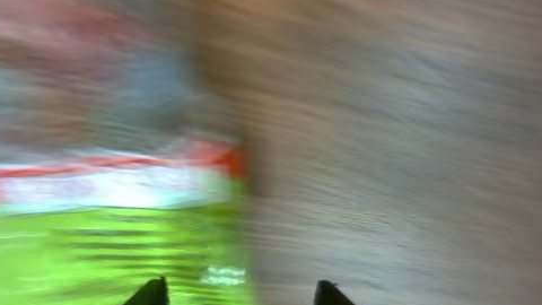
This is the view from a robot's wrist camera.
- sensor-to-spot at pixel column 452, row 36 distance: 10.2 centimetres
- the spot at pixel column 392, row 280 vs the spot at pixel column 133, row 267 farther: the spot at pixel column 392, row 280
- nearer item, the spot at pixel column 356, row 237 vs the spot at pixel column 124, row 70: the spot at pixel column 124, row 70
- point-to-point distance the spot at pixel column 356, row 237–the spot at pixel column 498, row 15: 7.6 centimetres
- the spot at pixel column 499, row 48 depth: 10.7 centimetres
